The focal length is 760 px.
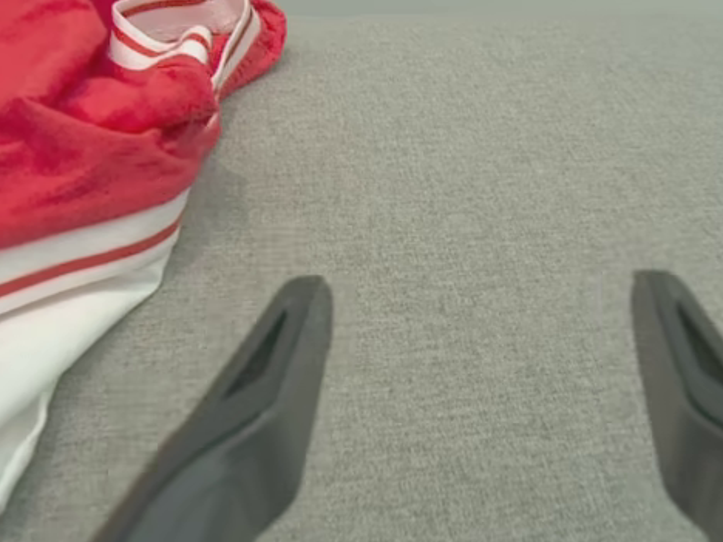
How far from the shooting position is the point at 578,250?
0.263 meters

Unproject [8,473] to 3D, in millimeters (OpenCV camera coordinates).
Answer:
(-81, 47, 188)

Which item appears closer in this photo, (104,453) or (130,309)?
(104,453)

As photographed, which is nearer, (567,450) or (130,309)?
(567,450)

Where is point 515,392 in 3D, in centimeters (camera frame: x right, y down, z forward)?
(4.4, 3.5, 21.7)

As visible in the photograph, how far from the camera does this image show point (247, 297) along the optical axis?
0.244 metres

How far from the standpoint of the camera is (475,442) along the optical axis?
206 mm

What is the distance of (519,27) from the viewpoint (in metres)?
0.425

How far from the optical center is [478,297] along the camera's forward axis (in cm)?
24.5

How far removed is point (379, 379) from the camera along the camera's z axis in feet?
0.722

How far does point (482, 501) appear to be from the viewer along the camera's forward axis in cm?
19.4

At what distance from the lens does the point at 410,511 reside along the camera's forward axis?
0.192 m

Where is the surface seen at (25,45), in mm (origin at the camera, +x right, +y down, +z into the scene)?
(-110, -75, 261)

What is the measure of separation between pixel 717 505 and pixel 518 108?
0.941 feet

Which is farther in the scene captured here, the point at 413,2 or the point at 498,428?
the point at 413,2

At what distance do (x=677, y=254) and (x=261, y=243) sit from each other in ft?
0.481

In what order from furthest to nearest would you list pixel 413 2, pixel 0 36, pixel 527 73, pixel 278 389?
pixel 413 2
pixel 527 73
pixel 0 36
pixel 278 389

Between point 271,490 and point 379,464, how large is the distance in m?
0.119

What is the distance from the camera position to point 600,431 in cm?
20.8

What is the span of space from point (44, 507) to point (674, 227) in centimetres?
22.1

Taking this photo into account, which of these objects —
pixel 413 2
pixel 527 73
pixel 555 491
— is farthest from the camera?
pixel 413 2

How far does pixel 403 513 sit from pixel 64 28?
0.196m
